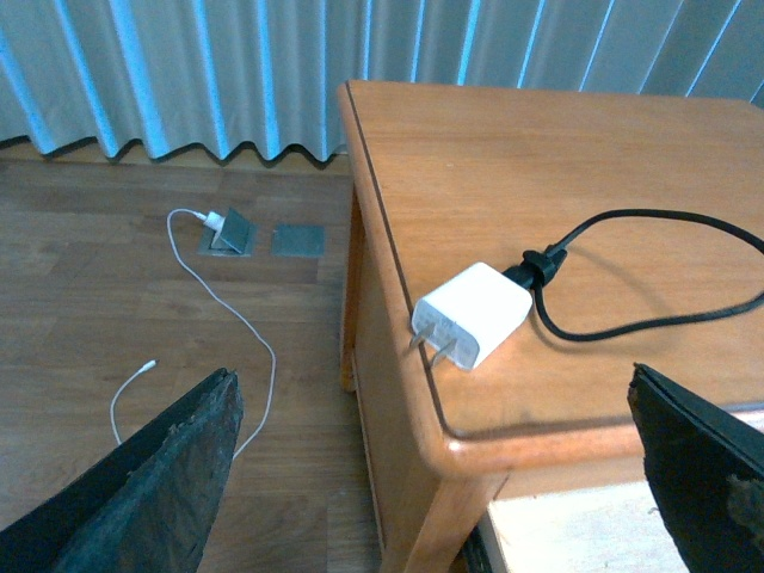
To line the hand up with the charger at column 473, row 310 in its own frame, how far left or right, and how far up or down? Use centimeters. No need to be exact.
Right: 3 centimeters, down: 5 centimeters

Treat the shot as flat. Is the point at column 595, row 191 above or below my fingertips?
Above

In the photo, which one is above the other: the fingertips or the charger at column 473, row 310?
The charger at column 473, row 310

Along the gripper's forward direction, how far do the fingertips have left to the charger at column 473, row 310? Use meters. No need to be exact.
0.11 meters

